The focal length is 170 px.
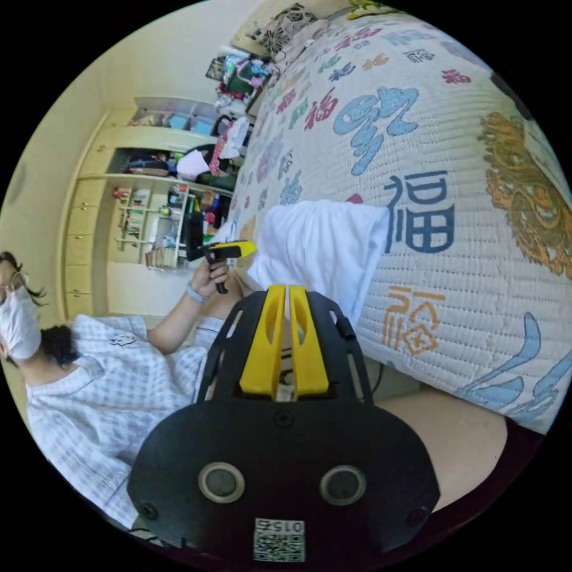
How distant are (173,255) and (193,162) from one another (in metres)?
1.37

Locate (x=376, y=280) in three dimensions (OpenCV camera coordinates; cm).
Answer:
(10.9, -1.2, 18.3)

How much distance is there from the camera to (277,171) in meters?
0.43

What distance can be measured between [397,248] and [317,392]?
17.6cm

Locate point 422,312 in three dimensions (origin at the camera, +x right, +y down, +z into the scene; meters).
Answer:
(0.137, 0.022, 0.134)

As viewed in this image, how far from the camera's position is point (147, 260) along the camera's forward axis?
2.06 metres

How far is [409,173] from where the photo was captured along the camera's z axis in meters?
0.14

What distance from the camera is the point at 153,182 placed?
182.0 centimetres

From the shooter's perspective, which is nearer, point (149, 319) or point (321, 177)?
point (321, 177)

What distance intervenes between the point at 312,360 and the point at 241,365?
3.1 centimetres

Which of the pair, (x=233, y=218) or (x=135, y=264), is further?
(x=135, y=264)

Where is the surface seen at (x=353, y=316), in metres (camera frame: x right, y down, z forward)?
(0.087, 0.033, 0.204)

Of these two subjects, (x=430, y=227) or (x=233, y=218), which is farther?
(x=233, y=218)

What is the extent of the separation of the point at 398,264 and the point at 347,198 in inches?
5.17

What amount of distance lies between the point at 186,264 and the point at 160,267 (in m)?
0.43

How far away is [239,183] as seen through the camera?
0.87 m

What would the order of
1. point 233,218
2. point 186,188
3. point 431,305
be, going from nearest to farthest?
point 431,305
point 233,218
point 186,188

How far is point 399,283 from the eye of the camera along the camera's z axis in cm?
15.8

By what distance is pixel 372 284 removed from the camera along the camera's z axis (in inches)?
7.37

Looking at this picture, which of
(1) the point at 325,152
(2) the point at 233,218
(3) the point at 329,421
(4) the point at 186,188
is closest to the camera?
(3) the point at 329,421

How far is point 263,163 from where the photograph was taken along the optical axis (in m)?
0.55

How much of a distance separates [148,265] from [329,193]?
2832 millimetres

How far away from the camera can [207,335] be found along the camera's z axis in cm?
55.9
